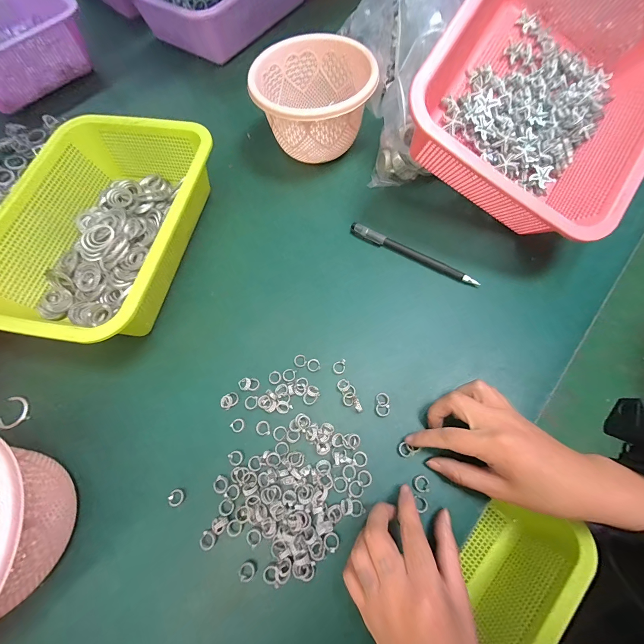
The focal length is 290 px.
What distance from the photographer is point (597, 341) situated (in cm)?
100.5

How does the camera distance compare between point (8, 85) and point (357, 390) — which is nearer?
point (357, 390)

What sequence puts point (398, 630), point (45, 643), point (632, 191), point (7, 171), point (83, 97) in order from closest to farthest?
point (398, 630), point (45, 643), point (632, 191), point (7, 171), point (83, 97)

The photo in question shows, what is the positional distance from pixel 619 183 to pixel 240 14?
0.57 meters

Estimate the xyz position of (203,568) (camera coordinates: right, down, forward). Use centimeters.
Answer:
(-9.4, 19.7, 23.3)

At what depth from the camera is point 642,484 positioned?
204 millimetres

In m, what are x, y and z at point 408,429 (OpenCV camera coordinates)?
(0.079, 0.098, 0.266)

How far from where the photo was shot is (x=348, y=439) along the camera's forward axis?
0.26 meters

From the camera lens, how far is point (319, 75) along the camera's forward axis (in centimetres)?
39.1

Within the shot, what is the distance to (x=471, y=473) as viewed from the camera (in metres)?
0.23

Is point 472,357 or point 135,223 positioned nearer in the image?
point 472,357

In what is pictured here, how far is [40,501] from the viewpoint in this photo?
21.3 centimetres

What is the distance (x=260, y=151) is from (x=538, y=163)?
1.131 ft

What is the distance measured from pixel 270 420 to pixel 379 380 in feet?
0.36

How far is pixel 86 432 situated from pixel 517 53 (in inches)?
24.26

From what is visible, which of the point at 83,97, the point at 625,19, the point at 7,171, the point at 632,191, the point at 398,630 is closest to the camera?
the point at 398,630

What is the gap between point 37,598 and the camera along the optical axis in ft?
0.76

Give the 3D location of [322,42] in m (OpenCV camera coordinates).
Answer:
(0.000, -0.349, 0.363)

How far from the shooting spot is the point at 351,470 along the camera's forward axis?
254 mm

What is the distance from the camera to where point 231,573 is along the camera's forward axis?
0.23 metres

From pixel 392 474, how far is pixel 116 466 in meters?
0.25

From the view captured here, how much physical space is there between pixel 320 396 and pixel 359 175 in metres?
0.29

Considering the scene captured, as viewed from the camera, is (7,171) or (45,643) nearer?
(45,643)
